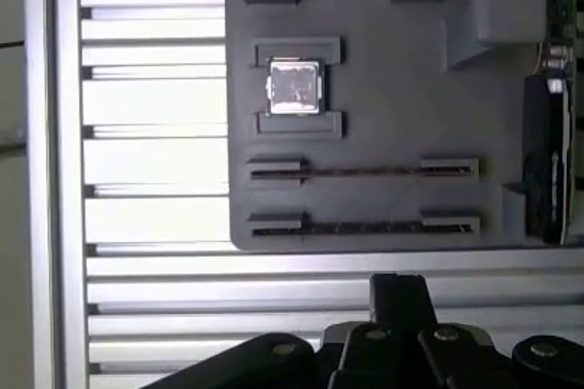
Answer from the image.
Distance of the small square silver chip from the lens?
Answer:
357 mm
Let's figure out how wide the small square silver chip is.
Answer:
34 mm
